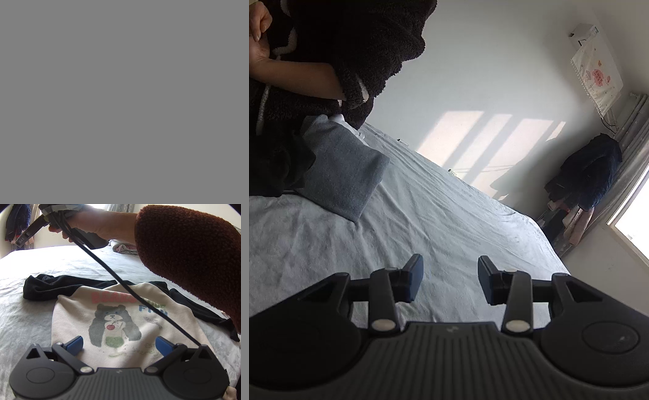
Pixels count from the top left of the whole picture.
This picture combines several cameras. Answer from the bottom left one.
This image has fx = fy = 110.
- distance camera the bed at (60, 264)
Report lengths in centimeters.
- Approximately 49.2 centimeters
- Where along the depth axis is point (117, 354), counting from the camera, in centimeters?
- Approximately 16.4 centimeters
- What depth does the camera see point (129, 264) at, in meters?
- Approximately 0.640 meters
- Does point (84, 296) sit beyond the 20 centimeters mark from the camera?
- Yes
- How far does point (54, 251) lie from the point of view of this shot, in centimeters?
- Approximately 80.9 centimeters
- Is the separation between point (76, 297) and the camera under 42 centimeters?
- Yes
